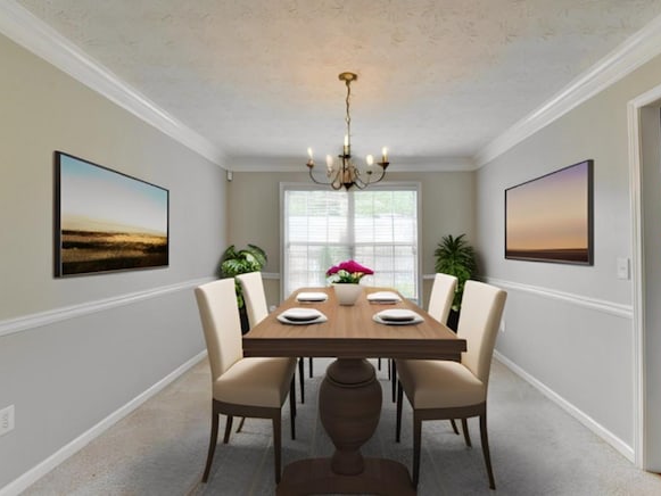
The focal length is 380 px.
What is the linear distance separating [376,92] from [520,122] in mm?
1610

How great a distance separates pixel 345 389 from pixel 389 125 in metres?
2.71

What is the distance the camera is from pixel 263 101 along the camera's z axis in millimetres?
3160

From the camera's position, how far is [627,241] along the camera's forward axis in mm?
2360

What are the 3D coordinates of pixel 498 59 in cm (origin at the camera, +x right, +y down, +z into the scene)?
(108, -121, 247)

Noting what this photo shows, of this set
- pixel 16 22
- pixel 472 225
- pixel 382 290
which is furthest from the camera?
pixel 472 225

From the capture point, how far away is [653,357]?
2.20 meters

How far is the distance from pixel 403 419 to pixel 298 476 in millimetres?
1071

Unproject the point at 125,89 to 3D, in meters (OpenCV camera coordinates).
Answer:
(-1.51, -1.17, 2.79)

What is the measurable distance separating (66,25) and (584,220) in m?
3.49

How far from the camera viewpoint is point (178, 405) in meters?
3.01

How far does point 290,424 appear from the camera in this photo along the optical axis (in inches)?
105

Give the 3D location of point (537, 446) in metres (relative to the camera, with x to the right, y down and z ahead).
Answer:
(1.30, 1.25, 2.42)

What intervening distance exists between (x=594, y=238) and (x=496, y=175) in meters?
1.94

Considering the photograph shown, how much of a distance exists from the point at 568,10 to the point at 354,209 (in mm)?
3625

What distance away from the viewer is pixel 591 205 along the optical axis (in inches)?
107

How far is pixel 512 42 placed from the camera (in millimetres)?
2261

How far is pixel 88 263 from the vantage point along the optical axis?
245 cm

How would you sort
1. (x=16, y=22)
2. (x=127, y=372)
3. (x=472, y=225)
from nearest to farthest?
(x=16, y=22) → (x=127, y=372) → (x=472, y=225)

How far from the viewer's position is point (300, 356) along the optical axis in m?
1.64

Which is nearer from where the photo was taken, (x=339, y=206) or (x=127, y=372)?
(x=127, y=372)

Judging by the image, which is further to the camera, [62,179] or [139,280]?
[139,280]
